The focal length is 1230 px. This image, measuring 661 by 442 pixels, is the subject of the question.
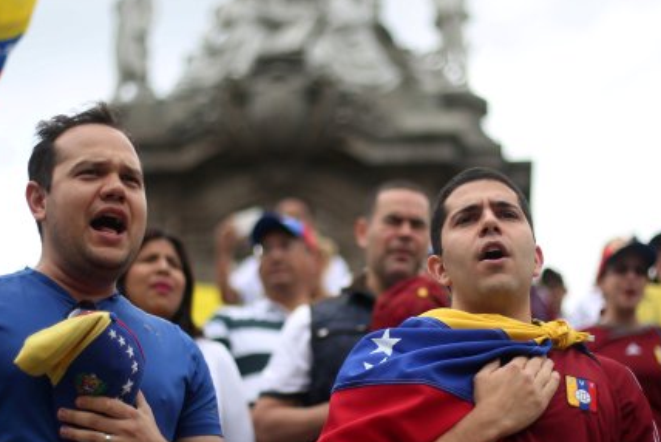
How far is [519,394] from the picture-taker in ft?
9.77

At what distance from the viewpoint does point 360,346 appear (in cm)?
327

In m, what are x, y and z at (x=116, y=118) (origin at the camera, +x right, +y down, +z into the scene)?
(-0.63, -0.30, 3.62)

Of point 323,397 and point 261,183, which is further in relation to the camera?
point 261,183

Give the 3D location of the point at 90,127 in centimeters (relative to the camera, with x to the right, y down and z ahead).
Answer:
(-68, -26, 346)

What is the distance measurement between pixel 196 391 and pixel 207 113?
15.3 metres

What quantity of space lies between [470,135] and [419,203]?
13.2m

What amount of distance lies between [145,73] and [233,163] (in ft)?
12.2

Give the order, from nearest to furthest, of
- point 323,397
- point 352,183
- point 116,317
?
point 116,317 → point 323,397 → point 352,183

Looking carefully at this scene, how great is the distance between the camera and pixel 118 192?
130 inches

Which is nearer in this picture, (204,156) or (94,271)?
(94,271)

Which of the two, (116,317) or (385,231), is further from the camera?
(385,231)

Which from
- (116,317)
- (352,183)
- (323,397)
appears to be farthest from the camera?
(352,183)

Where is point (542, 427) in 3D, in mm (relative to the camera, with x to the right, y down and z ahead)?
(520, 505, 3010)

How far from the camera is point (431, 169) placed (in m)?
17.8

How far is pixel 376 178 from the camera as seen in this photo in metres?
17.9

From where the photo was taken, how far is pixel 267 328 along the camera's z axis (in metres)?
6.43

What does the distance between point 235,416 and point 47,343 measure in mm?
2173

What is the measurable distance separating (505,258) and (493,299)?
0.11 m

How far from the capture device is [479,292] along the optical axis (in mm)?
3301

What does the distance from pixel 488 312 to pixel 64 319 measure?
1133 millimetres

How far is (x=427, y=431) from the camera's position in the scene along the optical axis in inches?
119

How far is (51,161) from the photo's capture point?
3402 mm
